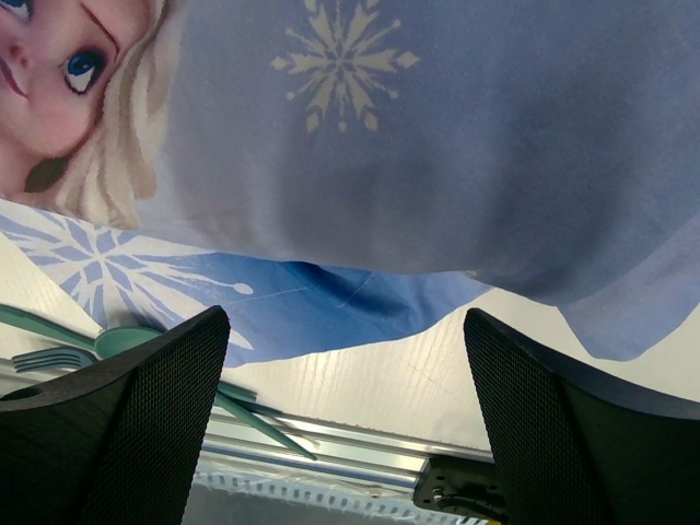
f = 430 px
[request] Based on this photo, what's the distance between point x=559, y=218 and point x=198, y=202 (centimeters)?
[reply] Roughly 10.3 cm in a straight line.
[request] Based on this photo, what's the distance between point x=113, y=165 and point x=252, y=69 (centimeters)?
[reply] Roughly 5.9 cm in a straight line.
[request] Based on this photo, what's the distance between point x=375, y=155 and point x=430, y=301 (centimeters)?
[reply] Roughly 12.8 cm in a straight line.
